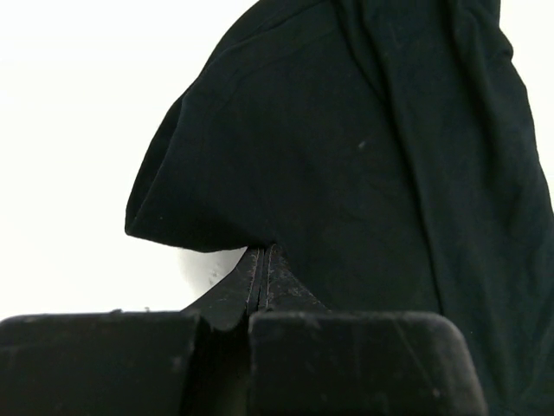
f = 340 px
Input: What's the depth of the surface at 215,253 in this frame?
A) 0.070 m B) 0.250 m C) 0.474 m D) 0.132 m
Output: B) 0.250 m
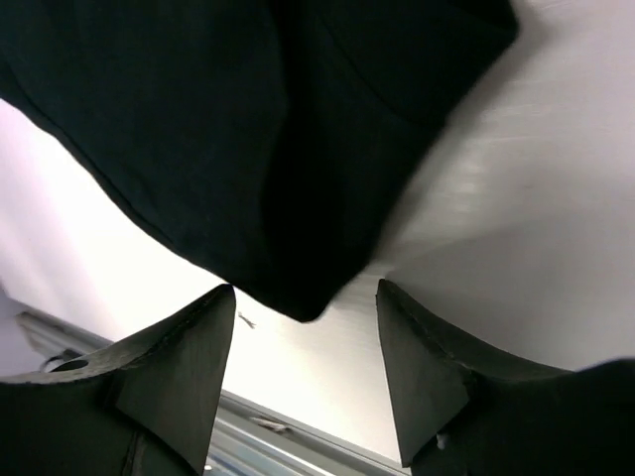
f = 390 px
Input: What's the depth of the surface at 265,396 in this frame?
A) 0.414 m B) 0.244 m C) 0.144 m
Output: B) 0.244 m
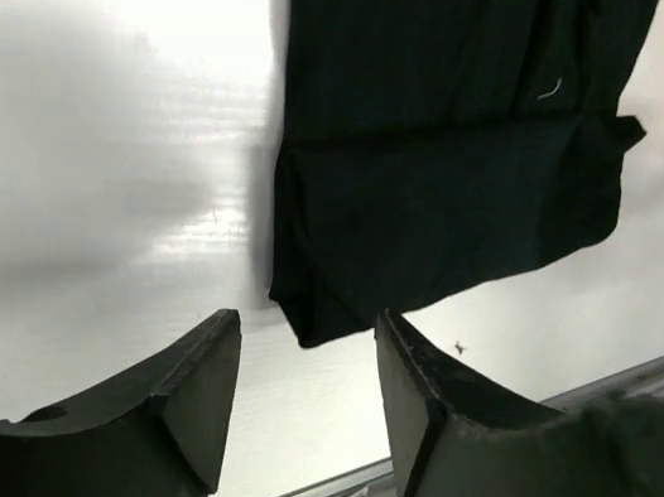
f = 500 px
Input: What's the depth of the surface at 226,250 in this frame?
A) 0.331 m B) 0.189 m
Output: B) 0.189 m
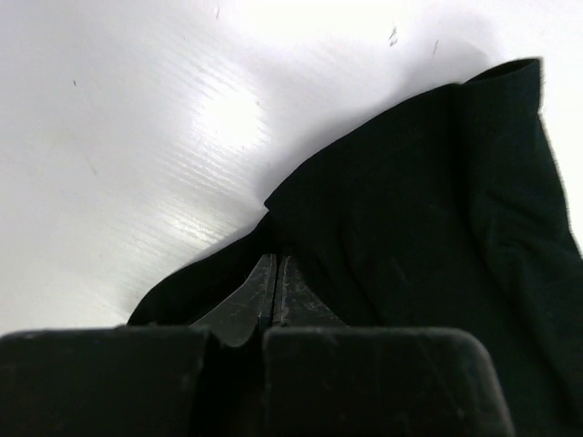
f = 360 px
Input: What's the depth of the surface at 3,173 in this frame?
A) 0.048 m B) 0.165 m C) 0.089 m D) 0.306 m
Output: B) 0.165 m
